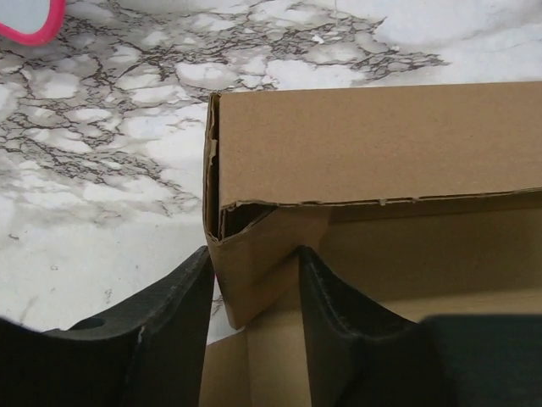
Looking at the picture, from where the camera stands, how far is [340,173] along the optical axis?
3.90 inches

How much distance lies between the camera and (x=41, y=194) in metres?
0.197

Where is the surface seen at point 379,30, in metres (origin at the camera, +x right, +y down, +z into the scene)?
(0.079, -0.124, 0.264)

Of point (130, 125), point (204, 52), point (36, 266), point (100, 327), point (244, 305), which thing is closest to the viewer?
point (100, 327)

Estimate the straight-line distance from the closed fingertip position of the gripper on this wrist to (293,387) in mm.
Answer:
65

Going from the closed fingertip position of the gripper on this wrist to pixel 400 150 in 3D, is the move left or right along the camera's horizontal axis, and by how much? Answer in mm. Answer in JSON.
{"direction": "right", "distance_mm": 43}

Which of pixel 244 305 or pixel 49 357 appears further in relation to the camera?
pixel 244 305

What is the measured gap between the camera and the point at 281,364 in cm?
16.6

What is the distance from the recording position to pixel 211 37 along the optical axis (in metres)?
0.253

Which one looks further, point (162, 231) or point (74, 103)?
point (74, 103)

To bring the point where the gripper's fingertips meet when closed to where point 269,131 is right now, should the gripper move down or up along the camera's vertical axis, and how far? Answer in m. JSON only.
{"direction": "up", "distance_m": 0.041}

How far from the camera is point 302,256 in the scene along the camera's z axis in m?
0.129

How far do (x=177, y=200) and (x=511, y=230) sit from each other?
18.4 centimetres

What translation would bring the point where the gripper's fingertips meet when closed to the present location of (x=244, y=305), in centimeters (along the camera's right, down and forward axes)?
(-0.5, 2.1, 0.0)

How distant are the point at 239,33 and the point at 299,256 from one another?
0.186 meters

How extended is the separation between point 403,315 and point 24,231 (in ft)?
0.643

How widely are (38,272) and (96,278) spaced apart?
0.094 ft

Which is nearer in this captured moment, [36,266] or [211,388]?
[211,388]

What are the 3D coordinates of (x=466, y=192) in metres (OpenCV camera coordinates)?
(0.052, -0.003, 0.098)

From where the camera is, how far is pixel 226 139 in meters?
0.104

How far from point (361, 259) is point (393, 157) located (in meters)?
0.095

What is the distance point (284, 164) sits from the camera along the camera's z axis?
0.100 metres

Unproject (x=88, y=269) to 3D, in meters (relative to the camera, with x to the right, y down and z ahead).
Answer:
(-0.090, 0.033, 0.181)

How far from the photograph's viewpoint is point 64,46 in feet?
0.798

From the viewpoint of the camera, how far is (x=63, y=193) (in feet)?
0.649

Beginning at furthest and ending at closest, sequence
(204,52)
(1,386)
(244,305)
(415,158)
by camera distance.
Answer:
(204,52)
(244,305)
(415,158)
(1,386)
